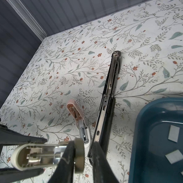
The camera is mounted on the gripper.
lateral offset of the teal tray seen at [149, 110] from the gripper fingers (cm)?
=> 11.2 cm right
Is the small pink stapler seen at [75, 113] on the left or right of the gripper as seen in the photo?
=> left
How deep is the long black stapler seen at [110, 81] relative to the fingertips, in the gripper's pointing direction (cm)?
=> 19.0 cm
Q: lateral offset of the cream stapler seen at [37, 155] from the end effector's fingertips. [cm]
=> 4.4 cm left
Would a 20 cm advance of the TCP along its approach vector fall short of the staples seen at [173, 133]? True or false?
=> false
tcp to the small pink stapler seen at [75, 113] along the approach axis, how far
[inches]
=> 5.7 in
